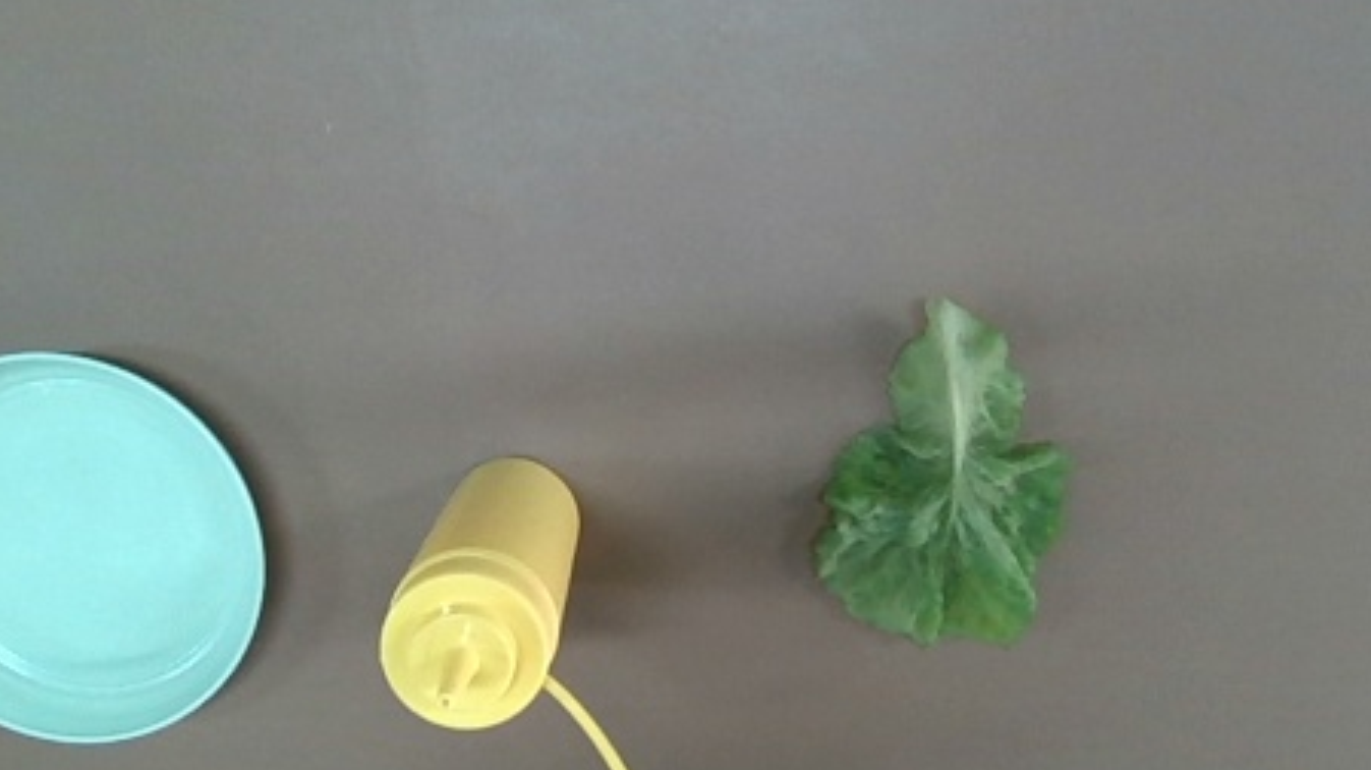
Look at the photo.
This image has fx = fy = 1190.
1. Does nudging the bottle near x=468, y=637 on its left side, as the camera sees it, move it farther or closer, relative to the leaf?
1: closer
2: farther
1: closer
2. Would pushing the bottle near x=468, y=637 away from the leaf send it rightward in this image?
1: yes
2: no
2: no
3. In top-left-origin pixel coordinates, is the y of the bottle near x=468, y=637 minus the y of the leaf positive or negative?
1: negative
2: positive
2: positive
